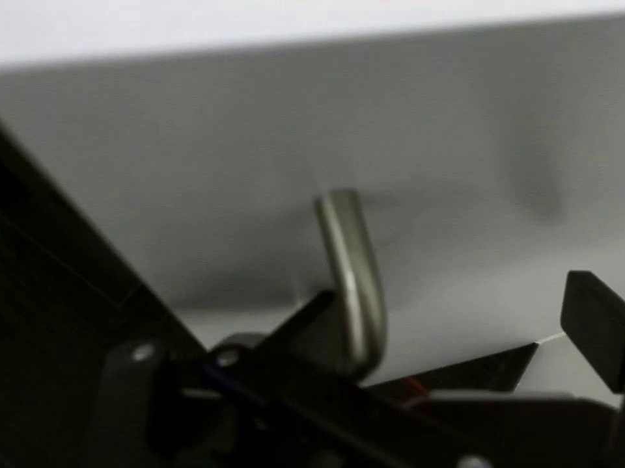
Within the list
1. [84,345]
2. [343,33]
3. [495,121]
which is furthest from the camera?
[84,345]

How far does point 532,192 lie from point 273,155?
7.9 cm

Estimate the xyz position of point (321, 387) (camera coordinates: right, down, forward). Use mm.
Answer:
(2, 29, 91)

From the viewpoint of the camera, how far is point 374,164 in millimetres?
105

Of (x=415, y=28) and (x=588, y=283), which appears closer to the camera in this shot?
(x=415, y=28)

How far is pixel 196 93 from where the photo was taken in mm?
81

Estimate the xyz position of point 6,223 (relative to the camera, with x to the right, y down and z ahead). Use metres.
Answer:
(-0.572, -0.020, 0.947)

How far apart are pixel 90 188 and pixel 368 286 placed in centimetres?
6.0

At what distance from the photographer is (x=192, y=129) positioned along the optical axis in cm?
8.8

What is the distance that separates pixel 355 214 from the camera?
0.111 metres

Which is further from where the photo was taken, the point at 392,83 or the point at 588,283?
the point at 588,283

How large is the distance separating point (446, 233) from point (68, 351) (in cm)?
89.1

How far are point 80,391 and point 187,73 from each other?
2.981 ft

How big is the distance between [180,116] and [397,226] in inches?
2.70

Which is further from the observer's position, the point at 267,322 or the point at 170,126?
the point at 267,322

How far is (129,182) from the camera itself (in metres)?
0.097

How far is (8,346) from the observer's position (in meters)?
0.868

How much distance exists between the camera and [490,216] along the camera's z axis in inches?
5.47

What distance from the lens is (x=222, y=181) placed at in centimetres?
10.1

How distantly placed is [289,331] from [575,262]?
14.0cm

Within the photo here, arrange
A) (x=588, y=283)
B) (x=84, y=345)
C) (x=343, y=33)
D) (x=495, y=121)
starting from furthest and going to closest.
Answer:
(x=84, y=345) > (x=588, y=283) > (x=495, y=121) > (x=343, y=33)

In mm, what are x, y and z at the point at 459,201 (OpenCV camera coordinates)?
(40, -9, 127)

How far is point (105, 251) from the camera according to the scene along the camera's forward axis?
0.944 metres
